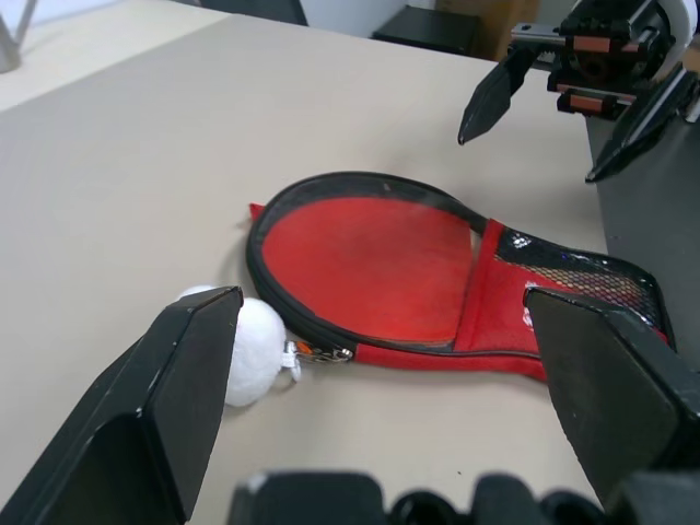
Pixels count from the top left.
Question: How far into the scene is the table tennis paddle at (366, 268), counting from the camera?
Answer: Roughly 0.284 m.

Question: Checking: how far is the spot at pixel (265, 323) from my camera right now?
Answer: Roughly 0.216 m.

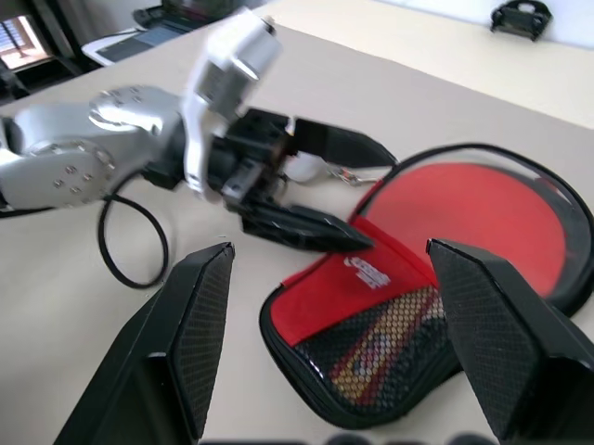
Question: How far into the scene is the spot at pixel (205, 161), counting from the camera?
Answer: Roughly 0.224 m.

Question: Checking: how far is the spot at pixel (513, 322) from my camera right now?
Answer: Roughly 0.066 m.

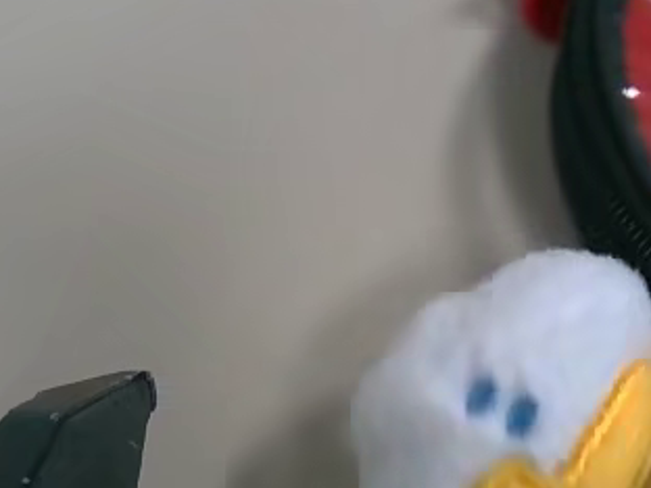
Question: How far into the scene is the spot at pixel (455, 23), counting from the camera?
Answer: Roughly 0.185 m.

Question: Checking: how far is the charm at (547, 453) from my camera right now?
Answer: Roughly 0.096 m.

